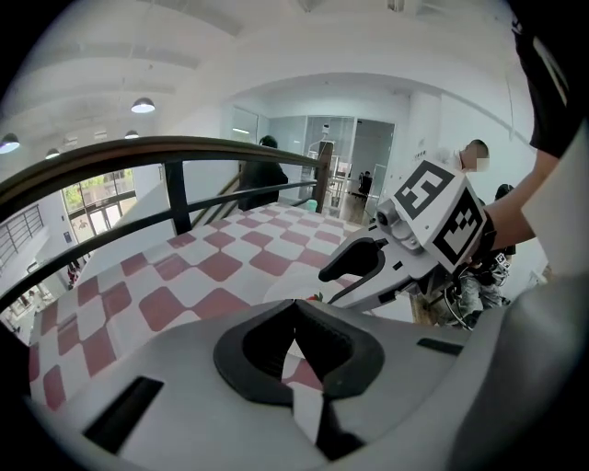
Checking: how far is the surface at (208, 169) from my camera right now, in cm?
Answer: about 173.5 centimetres
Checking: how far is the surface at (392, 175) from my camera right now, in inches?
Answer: about 84.5 inches
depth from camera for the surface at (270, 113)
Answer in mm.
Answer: about 3196 millimetres
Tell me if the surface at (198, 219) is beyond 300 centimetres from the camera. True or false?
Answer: false
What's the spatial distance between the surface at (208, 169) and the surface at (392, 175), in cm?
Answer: about 311.4 centimetres
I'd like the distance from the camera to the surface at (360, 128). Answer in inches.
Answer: about 120.1 inches
